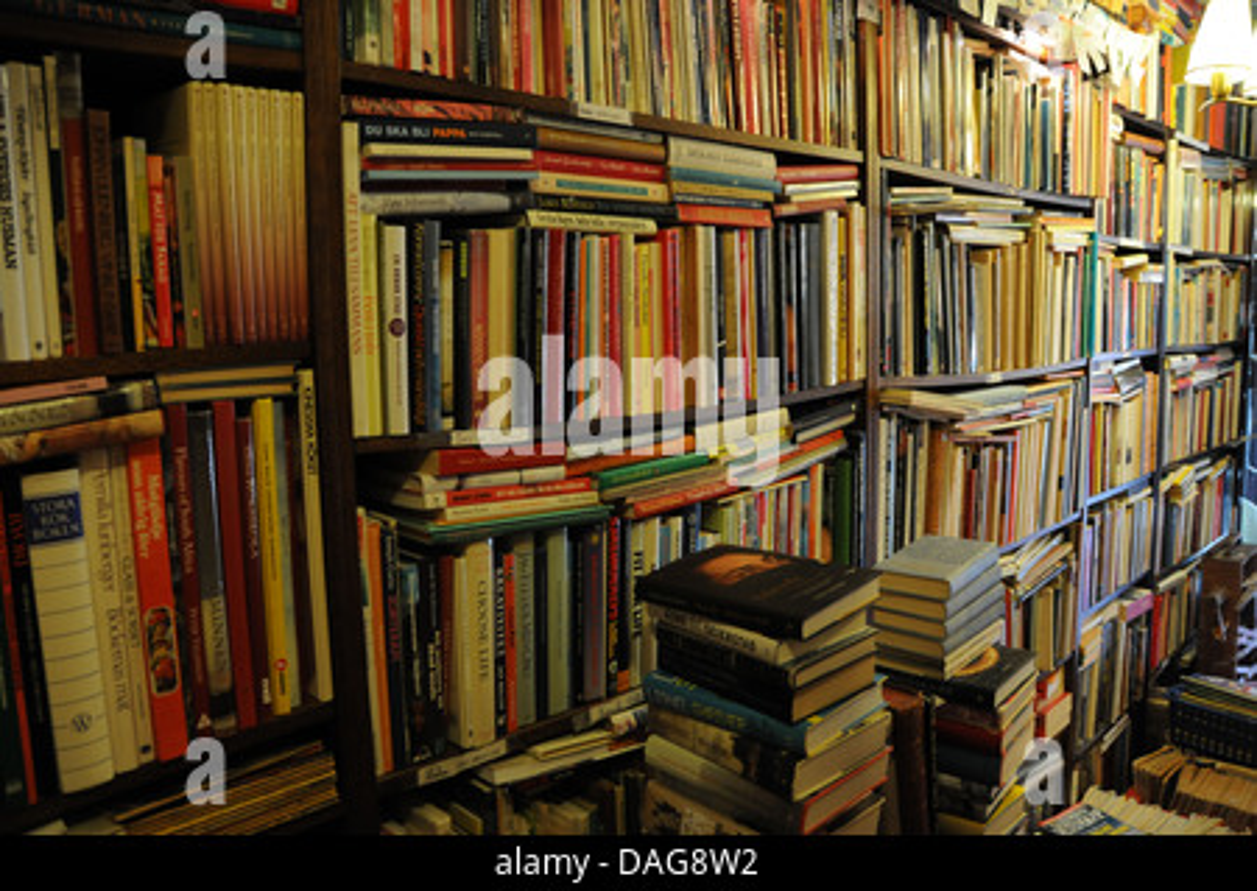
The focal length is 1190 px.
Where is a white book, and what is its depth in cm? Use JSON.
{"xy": [68, 627], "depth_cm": 89.6}
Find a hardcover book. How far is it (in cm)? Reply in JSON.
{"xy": [758, 587], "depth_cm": 106.3}
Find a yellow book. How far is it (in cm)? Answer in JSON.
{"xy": [275, 554], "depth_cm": 100.5}
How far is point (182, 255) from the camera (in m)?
0.948
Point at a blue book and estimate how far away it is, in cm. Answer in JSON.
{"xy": [752, 719], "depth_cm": 103.5}
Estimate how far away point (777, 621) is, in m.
1.004
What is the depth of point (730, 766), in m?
1.049
